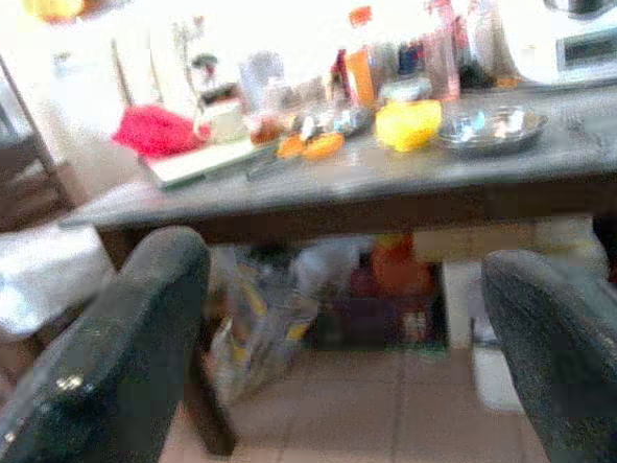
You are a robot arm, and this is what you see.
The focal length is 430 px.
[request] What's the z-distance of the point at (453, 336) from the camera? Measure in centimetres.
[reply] The point at (453, 336) sits about 119.6cm away.
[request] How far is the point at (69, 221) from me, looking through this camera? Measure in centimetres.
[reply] Its depth is about 78.8cm.
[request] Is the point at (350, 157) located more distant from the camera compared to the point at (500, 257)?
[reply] yes
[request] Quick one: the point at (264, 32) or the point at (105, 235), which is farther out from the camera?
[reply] The point at (264, 32), it's more distant.
